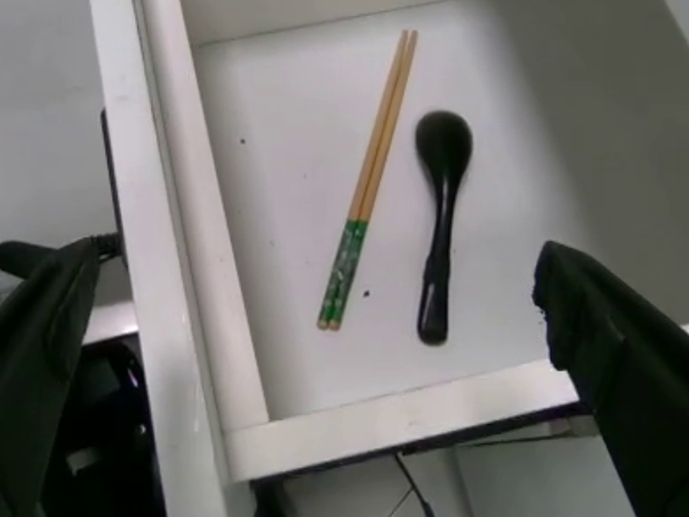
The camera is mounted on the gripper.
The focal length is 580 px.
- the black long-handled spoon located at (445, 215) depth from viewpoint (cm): 36.9
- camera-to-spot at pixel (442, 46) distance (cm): 41.3
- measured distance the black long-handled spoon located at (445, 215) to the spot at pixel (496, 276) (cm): 4.9
